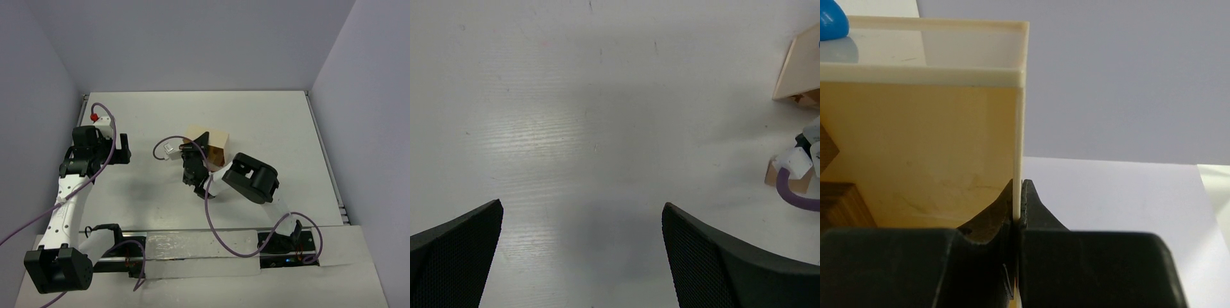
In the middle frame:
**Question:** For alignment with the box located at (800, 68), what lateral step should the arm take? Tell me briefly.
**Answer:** Estimate: 23.3 cm right.

